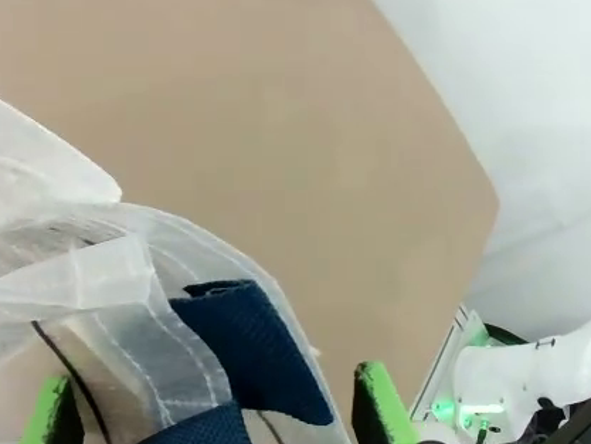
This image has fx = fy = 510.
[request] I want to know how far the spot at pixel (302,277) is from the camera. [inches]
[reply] 18.5in
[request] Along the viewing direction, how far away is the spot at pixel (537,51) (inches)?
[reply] 44.9in
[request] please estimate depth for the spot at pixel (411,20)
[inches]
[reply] 50.3in
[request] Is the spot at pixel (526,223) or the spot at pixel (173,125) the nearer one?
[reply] The spot at pixel (173,125)
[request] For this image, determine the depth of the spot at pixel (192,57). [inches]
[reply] 18.5in
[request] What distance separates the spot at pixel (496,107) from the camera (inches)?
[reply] 50.5in
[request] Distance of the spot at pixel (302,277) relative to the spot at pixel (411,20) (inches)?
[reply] 41.2in
